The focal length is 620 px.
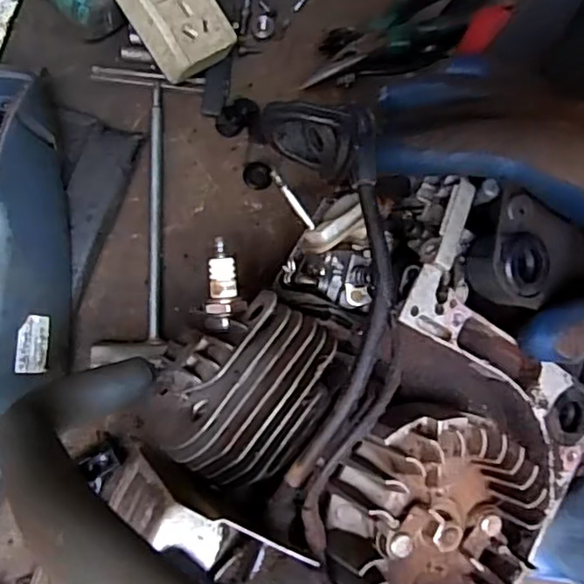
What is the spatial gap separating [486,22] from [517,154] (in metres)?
0.12

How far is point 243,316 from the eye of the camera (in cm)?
25.9

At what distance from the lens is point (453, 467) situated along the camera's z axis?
0.24 meters

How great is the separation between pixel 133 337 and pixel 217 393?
164mm

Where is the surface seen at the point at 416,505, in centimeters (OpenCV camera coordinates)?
(4.8, 8.4, 24.8)

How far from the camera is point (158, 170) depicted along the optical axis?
1.360 feet

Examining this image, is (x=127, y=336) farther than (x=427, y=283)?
Yes

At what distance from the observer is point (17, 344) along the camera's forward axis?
1.020 feet

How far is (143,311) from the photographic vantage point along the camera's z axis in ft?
1.28

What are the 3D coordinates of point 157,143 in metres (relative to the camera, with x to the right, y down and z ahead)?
(-0.093, -0.102, 0.418)

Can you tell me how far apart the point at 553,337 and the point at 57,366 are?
250 mm

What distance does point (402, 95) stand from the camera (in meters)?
0.30

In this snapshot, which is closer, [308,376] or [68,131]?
[308,376]

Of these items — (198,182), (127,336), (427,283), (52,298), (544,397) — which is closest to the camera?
(427,283)

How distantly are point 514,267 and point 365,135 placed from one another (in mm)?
81

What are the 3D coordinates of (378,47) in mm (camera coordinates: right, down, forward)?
(57, -168, 440)

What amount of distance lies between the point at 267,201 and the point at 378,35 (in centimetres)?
13.8

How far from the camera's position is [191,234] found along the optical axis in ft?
1.35

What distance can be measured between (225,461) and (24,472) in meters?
0.08

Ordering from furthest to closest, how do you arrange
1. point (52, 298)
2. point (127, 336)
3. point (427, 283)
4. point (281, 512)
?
point (127, 336) > point (52, 298) > point (427, 283) > point (281, 512)

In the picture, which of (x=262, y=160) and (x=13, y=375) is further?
(x=262, y=160)

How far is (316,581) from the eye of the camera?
223 millimetres

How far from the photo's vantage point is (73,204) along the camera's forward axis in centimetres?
38.5
